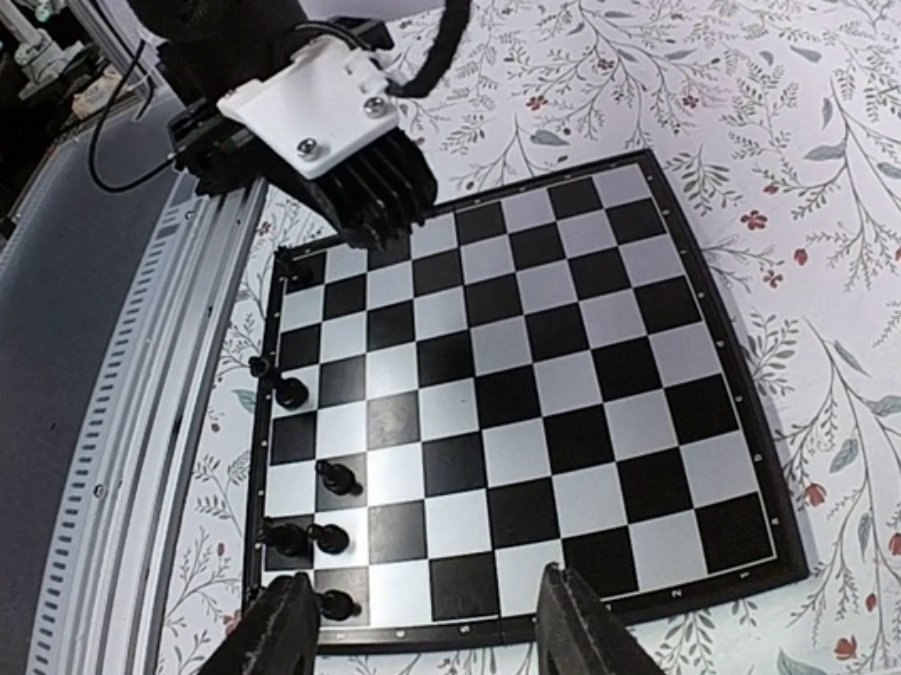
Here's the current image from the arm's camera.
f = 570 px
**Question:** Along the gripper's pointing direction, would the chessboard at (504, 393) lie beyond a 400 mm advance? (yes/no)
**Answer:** No.

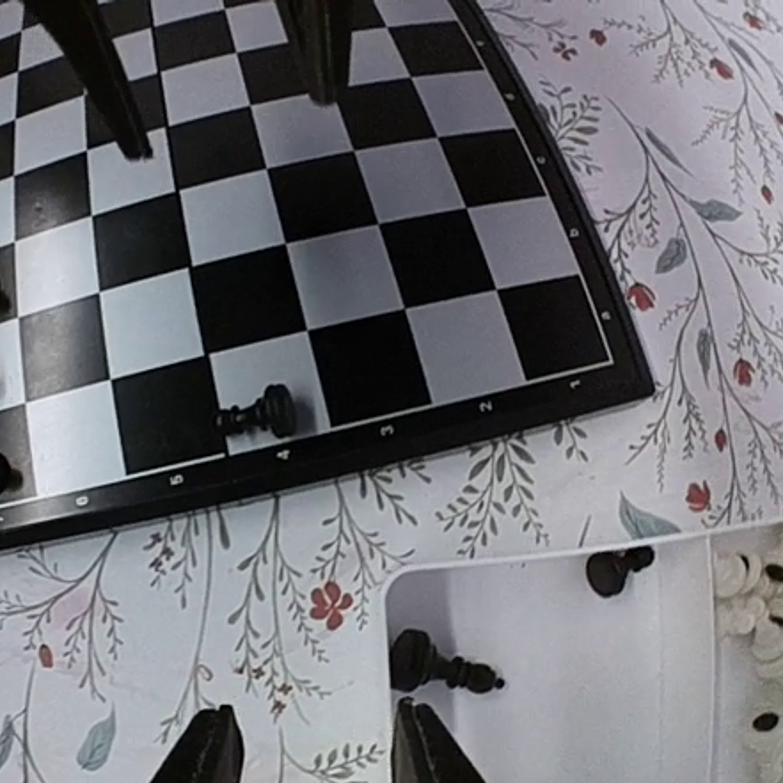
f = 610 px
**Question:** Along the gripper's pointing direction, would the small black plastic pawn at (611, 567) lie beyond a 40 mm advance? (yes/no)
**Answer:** Yes.

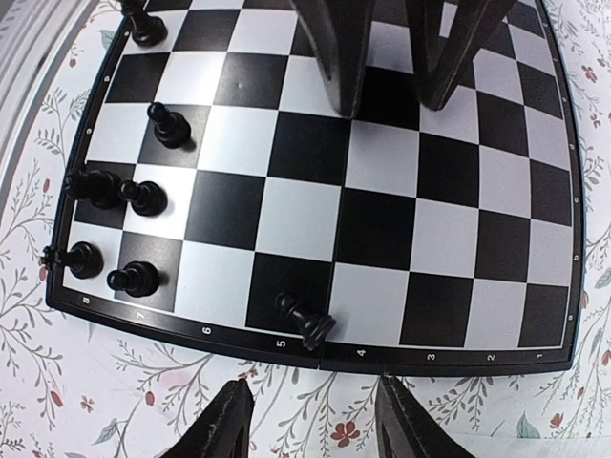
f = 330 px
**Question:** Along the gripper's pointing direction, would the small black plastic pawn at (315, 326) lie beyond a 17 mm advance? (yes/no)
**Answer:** Yes.

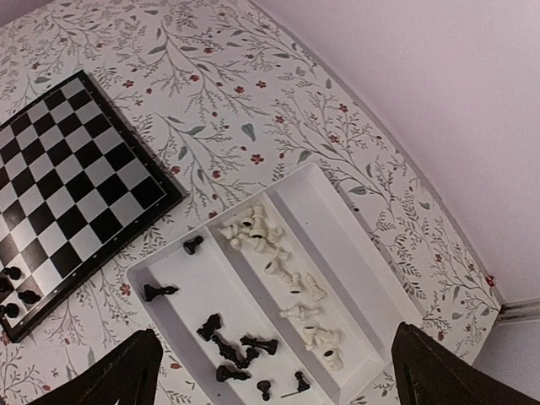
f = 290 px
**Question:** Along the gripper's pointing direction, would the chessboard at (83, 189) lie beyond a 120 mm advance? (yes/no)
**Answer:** Yes.

